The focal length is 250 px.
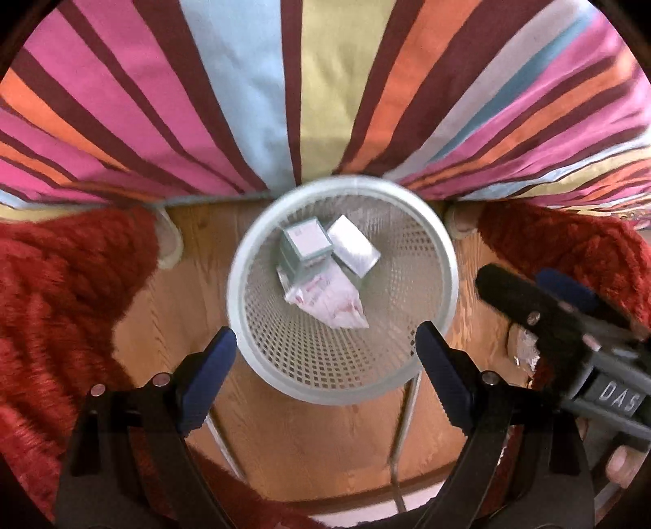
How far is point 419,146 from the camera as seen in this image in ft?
0.466

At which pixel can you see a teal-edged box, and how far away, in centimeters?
[306, 247], 28.5 centimeters

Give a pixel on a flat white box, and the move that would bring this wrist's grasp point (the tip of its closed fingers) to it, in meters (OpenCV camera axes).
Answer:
(353,249), offset (0.039, -0.057, 0.219)

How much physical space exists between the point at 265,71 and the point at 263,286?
264 millimetres

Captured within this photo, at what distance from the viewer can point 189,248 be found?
429mm

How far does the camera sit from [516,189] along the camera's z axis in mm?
219

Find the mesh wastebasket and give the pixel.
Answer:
(344,289)

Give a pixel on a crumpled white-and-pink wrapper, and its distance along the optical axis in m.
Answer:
[326,299], 0.339 m

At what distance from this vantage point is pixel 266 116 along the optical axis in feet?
0.345

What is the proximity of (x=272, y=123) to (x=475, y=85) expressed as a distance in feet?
0.336

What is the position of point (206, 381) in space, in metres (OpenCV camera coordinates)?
(-0.043, 0.042, 0.077)

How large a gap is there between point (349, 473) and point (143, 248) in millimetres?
794

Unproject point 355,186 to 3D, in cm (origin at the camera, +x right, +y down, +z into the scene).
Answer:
(2.8, -7.3, 22.4)

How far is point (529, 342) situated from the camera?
0.496 metres

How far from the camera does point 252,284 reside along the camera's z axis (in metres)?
0.257

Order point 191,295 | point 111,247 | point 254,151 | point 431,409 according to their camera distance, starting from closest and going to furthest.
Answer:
point 254,151
point 111,247
point 191,295
point 431,409

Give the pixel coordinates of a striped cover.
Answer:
(244, 81)

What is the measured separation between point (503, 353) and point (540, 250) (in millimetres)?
531

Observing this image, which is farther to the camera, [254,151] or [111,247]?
[111,247]

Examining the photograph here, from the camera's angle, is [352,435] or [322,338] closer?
[322,338]

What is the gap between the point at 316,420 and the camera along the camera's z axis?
1.705ft

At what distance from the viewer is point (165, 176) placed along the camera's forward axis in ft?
0.534
